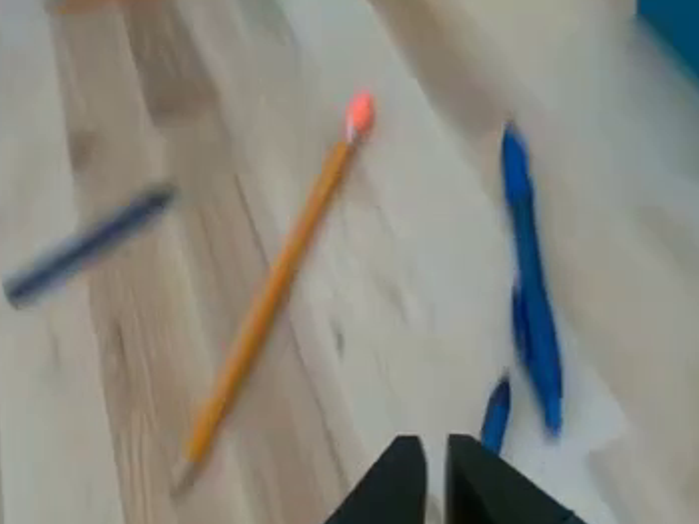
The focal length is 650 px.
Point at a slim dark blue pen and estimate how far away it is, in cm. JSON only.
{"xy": [62, 261], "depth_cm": 28.9}
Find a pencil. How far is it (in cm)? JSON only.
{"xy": [360, 115], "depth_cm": 29.5}
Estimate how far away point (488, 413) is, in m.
0.223
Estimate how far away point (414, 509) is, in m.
0.076
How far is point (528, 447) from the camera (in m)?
0.216
